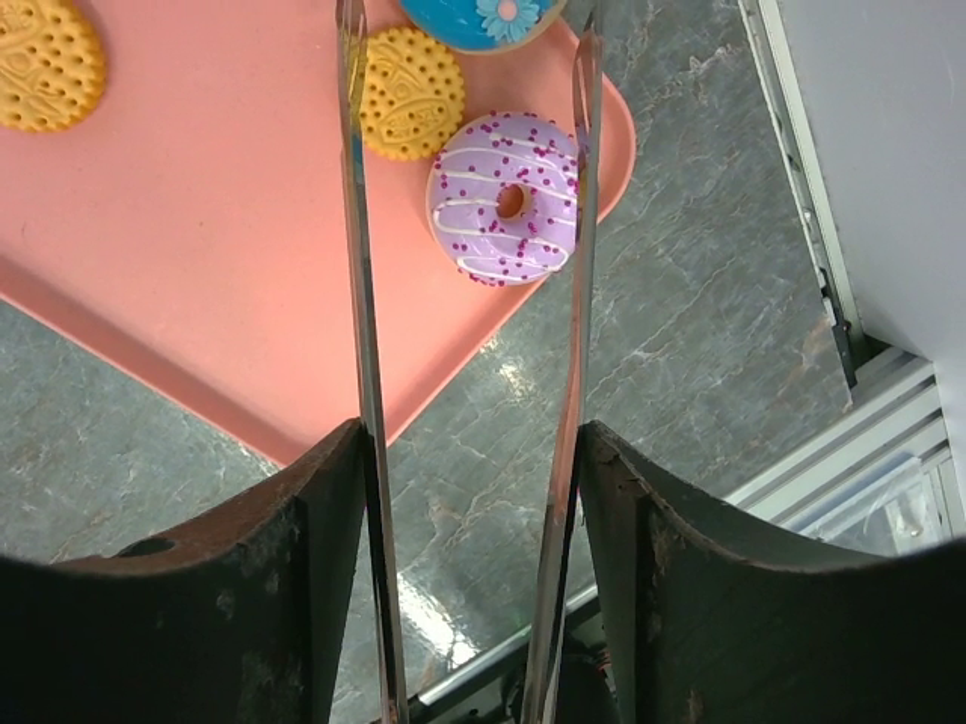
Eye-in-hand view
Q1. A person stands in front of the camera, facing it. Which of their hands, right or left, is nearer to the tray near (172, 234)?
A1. Right.

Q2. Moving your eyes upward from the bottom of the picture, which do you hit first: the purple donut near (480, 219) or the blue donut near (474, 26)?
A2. The purple donut.

